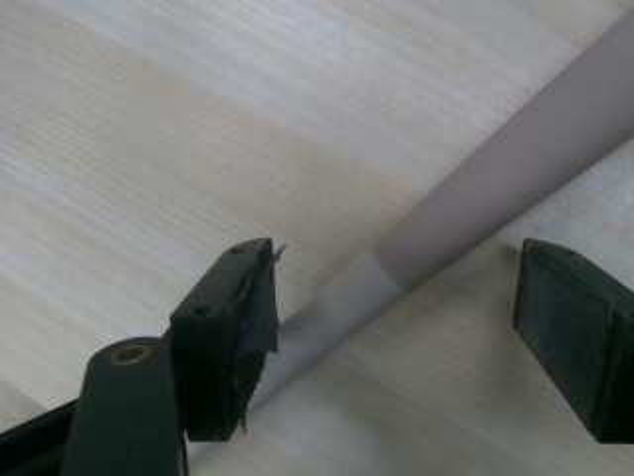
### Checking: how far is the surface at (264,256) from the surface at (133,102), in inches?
They're about 3.0 inches apart.

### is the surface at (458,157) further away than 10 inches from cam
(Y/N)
N

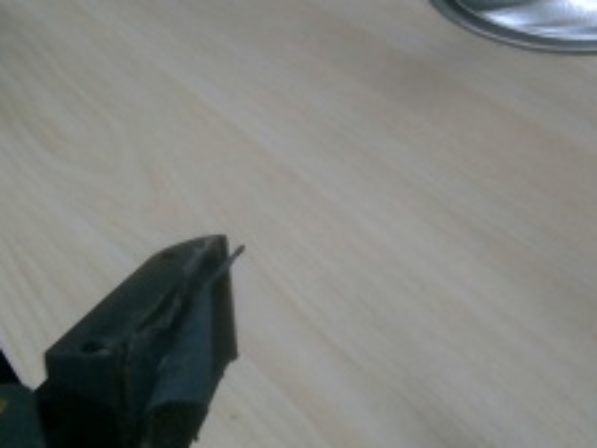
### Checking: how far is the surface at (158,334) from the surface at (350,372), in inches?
They're about 4.1 inches apart.

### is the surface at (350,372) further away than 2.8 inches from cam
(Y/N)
Y

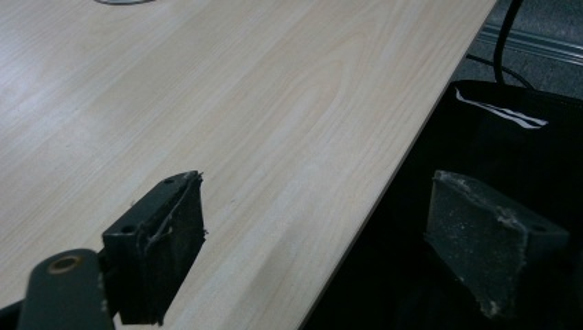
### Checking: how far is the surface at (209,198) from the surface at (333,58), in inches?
They're about 4.5 inches apart.

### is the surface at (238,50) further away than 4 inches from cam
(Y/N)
Y

